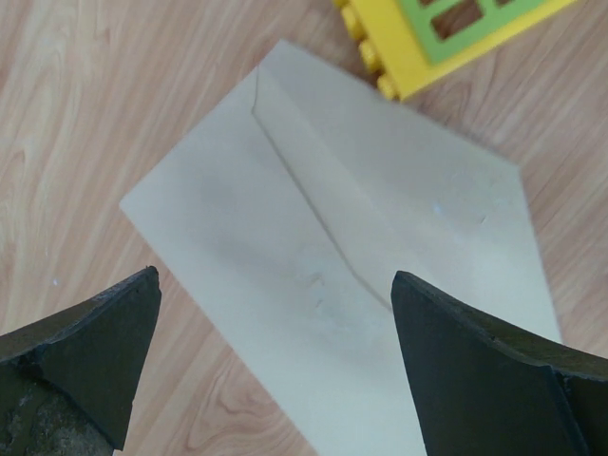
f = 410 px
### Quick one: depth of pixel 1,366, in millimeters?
~63 mm

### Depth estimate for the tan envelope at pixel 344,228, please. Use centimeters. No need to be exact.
~21 cm

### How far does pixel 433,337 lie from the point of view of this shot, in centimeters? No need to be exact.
~11 cm

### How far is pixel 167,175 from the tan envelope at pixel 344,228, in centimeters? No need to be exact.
~10 cm

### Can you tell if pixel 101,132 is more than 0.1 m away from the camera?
yes

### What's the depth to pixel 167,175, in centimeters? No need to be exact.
~22 cm

